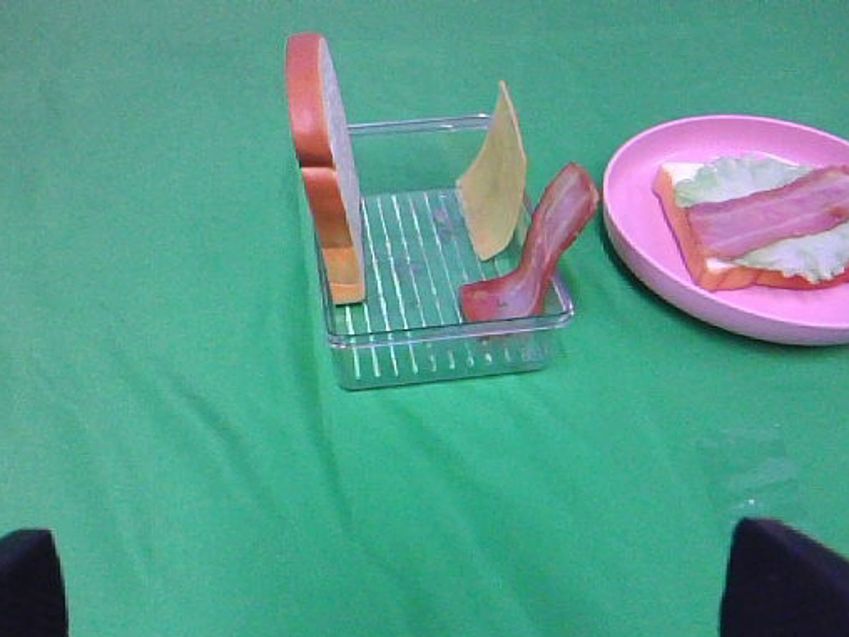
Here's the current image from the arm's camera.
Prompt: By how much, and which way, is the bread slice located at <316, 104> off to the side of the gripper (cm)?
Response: Left by 3 centimetres

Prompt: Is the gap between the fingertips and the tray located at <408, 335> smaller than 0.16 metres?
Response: No

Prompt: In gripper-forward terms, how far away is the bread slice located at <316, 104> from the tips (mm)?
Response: Around 328 millimetres

